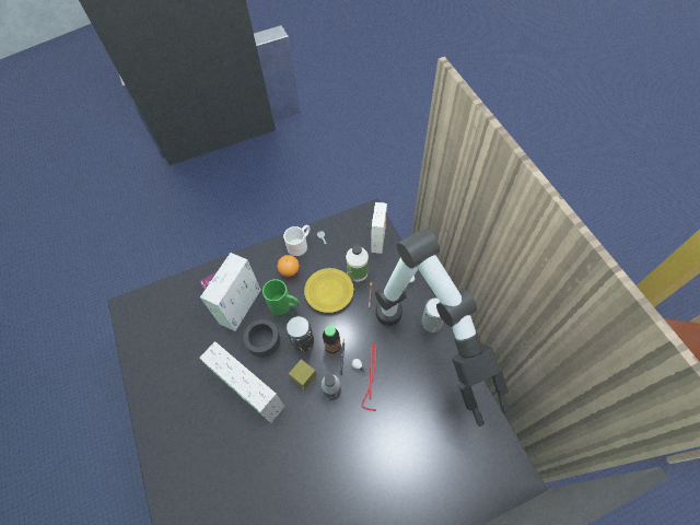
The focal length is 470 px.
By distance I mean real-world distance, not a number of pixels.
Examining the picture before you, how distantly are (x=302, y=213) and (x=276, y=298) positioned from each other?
3.670 ft

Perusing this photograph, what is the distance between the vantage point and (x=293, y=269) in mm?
1530

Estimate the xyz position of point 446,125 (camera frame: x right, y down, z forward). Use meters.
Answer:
(0.289, -0.409, 1.397)

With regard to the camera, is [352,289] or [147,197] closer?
[352,289]

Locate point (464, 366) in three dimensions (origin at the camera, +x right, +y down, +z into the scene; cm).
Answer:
(26.3, 24.1, 108.0)

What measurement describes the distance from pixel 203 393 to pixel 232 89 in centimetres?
175.7

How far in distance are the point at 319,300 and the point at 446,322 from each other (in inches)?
20.99

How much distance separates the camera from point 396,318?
145.0 cm

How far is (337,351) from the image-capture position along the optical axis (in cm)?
143.5

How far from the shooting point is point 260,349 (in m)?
1.401

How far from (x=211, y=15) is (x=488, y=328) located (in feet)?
6.073

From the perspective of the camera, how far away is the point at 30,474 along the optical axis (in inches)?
77.58

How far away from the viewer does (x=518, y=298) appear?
54.22 inches

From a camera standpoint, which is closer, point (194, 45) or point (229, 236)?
point (194, 45)

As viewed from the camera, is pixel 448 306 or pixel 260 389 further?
pixel 260 389

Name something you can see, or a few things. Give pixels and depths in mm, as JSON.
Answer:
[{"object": "box", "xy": [378, 228], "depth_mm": 1471}, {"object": "bottle", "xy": [331, 339], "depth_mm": 1350}, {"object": "mug", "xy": [277, 292], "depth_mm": 1520}]

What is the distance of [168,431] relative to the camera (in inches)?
52.75

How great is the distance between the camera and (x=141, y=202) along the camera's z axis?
2.653 meters
